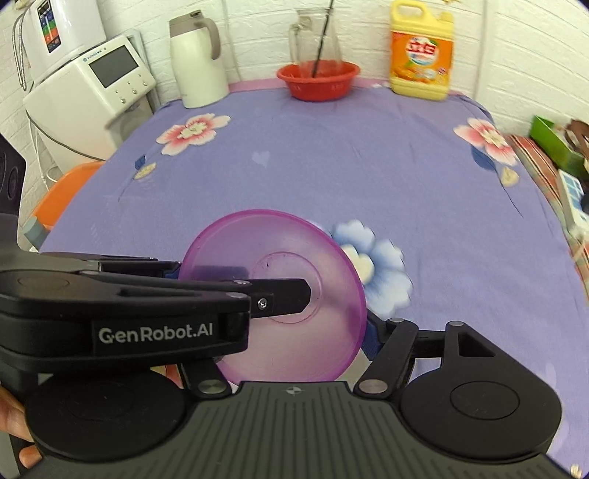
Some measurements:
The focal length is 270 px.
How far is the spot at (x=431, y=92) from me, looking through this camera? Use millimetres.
The camera is 504 mm from the spot at (x=431, y=92).
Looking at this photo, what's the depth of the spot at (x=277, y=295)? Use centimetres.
It's roughly 11.7 cm from the lens.
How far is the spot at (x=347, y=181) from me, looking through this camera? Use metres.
Roughly 0.353 m.
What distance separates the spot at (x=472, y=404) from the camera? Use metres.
Estimated at 0.041 m.
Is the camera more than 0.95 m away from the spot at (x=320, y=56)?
no
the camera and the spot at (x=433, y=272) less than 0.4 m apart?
yes
